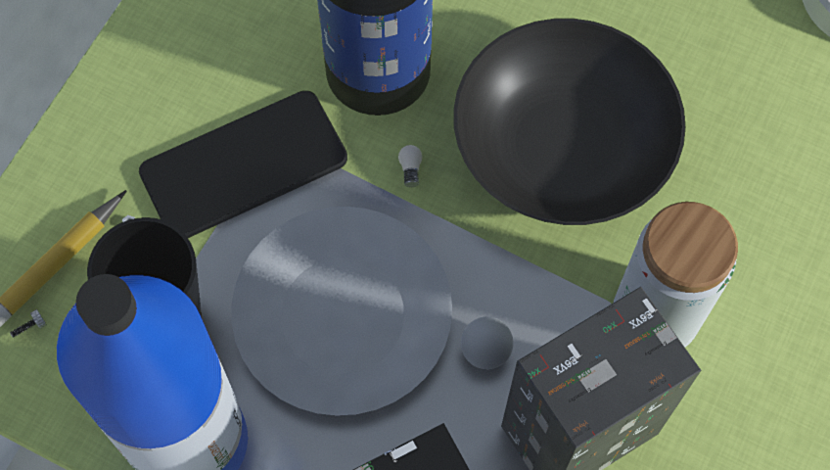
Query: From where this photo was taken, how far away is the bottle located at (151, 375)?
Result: 78.3 cm.
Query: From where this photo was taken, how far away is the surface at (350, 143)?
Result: 112.4 cm.
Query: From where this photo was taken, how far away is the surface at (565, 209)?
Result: 108.6 cm.
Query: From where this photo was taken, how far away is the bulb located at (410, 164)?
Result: 109.9 cm.
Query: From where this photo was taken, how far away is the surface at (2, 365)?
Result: 105.1 cm.
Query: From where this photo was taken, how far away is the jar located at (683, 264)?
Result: 92.3 cm.
